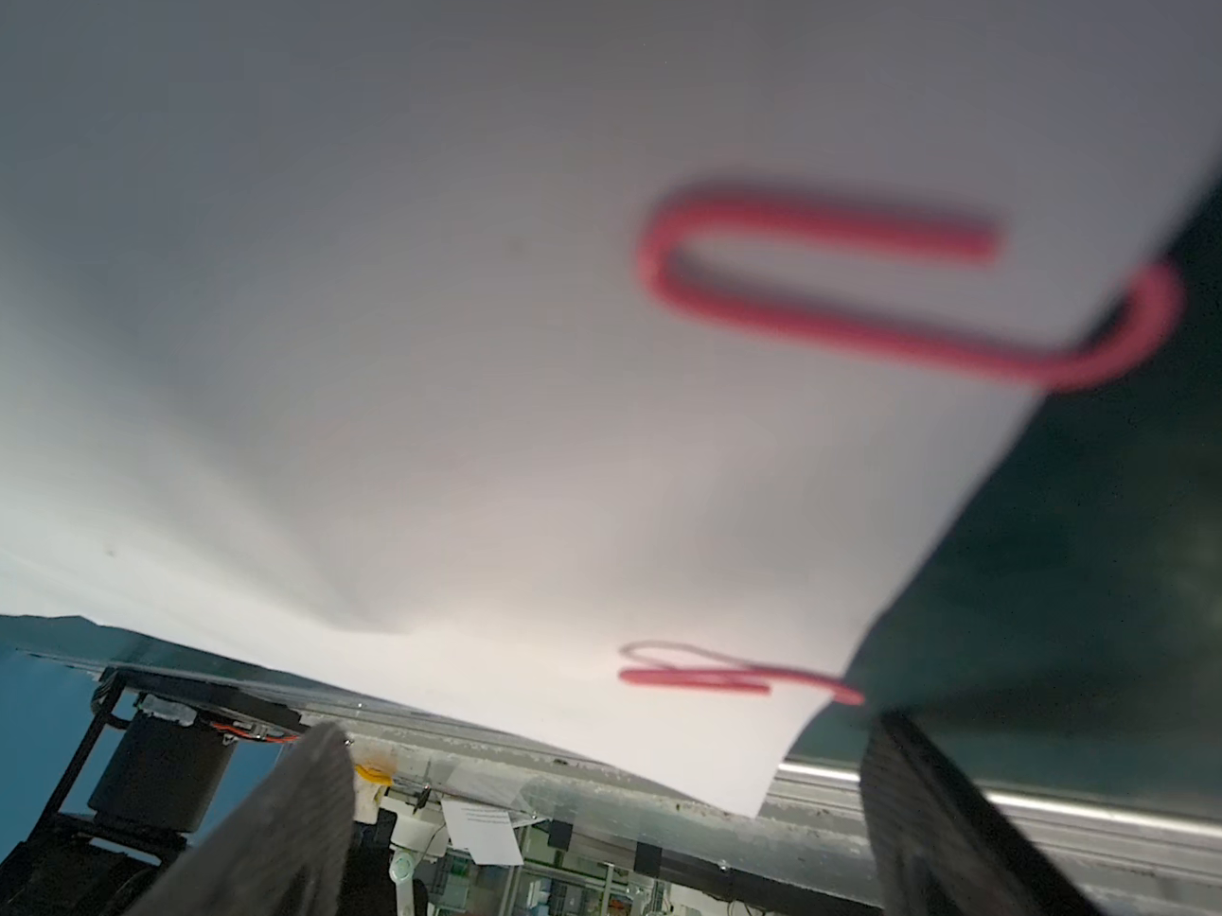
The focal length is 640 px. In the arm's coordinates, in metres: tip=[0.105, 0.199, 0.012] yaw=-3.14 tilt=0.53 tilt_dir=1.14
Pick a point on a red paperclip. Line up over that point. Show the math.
Red paperclip: pixel (740, 677)
Where the gripper would land: (617, 672)
Offset right in the picture ≈ 0.018 m
Offset up in the picture ≈ 0.012 m
Picture right, in the arm's axes = (cos(yaw), sin(yaw)) = (cos(-3.14), sin(-3.14)) = (-1.000, -0.002)
Picture up, in the arm's axes = (-sin(yaw), cos(yaw)) = (0.002, -1.000)
Move = offset right × picture right + offset up × picture up = 0.018 × (-1.000, -0.002) + 0.012 × (0.002, -1.000) = (-0.018, -0.012) m
Goal = tip + move = (0.105, 0.199) + (-0.018, -0.012) = (0.087, 0.187) m
Length of the move = √((-0.018)² + (-0.012)²) = 0.022 m
Lined up to begin with (within 0.02 m)? 0.022 ≥ 0.02, so no
